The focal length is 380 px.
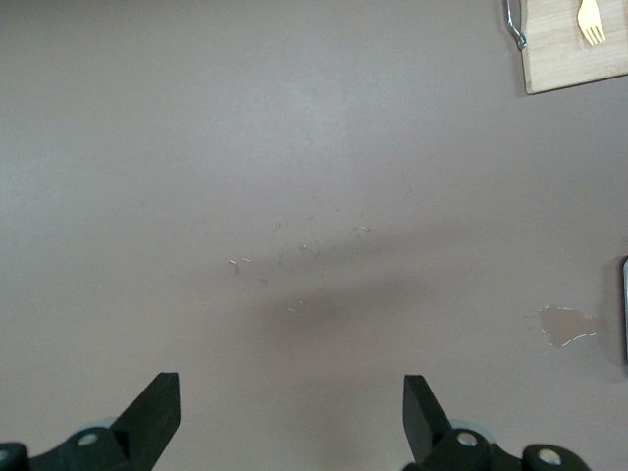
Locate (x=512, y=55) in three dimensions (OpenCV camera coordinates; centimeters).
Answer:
(26.8, -25.2, 51.5)

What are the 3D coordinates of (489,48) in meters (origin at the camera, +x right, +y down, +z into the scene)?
(0.235, -0.261, 0.515)

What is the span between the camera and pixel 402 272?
0.57 metres

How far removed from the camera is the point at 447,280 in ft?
1.88

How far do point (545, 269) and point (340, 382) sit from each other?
0.36 metres

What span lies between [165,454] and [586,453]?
692 mm

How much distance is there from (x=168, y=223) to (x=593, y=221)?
2.055 feet

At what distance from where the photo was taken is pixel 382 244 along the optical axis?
564mm

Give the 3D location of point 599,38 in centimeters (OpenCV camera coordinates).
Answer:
(37.6, -26.8, 50.4)

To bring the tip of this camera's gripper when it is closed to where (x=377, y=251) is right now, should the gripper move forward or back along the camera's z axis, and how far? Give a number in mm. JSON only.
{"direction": "forward", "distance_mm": 402}

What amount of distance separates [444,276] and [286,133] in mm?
314

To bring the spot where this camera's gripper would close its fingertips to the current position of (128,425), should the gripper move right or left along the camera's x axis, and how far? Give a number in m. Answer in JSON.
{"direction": "left", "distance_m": 0.049}

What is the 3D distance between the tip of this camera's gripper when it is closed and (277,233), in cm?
40.9

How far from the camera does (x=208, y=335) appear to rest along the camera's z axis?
1.947 ft

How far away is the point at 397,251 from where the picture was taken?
56.6 cm

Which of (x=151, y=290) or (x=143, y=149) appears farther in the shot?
(x=151, y=290)

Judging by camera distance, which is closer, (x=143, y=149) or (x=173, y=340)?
(x=143, y=149)

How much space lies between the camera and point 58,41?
0.52 metres

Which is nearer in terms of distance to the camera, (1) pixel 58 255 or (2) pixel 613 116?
(2) pixel 613 116

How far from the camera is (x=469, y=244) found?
562mm

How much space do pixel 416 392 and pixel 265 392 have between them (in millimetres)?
521

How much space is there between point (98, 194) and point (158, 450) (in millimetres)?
524

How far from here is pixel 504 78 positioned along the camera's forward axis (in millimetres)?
521

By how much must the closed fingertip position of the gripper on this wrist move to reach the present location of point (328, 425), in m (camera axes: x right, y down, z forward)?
(0.028, 0.240, 0.452)

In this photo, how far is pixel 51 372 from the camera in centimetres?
61.0
